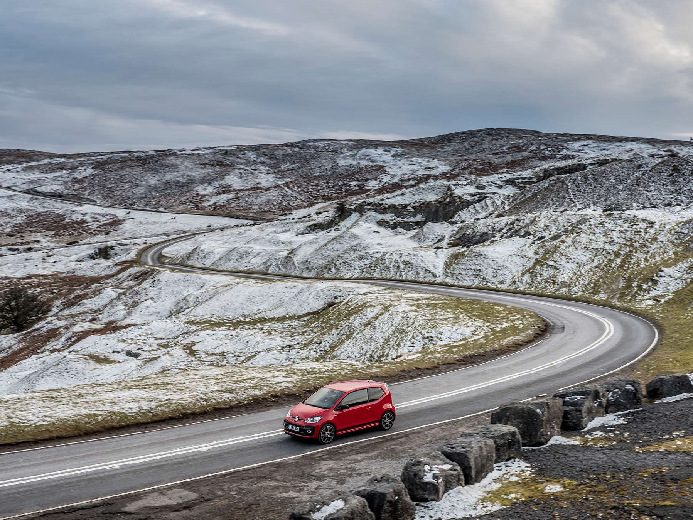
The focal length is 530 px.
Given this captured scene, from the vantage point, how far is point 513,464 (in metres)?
14.7

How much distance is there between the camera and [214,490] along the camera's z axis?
1545 cm

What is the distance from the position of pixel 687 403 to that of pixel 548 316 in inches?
1088

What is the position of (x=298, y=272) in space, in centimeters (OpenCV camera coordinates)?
(-681, 185, 7950)

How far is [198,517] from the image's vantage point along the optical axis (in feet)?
44.3

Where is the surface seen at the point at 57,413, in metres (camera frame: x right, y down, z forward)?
(-12.30, 6.63, 24.31)

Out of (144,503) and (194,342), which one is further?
(194,342)

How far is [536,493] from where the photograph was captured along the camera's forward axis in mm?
12502

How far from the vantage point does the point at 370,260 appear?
250 ft

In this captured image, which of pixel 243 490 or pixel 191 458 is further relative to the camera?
pixel 191 458

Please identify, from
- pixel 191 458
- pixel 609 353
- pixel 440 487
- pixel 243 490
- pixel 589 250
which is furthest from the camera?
pixel 589 250

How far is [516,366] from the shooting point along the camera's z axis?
29.8 m

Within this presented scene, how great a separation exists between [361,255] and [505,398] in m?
55.5

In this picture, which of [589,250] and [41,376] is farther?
[589,250]

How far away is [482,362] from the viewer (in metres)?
31.6

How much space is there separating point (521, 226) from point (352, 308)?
35.0m

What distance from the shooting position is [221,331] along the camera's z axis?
5476cm

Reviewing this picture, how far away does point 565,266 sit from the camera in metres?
60.5

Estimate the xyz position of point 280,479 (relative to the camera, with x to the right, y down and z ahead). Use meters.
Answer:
(-1.90, 6.50, 16.00)

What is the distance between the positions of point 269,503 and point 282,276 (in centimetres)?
6514

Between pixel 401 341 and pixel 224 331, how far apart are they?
21306 millimetres

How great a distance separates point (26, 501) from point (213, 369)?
20.0 metres

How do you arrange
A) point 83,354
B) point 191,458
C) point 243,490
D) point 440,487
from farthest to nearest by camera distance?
point 83,354 > point 191,458 > point 243,490 > point 440,487
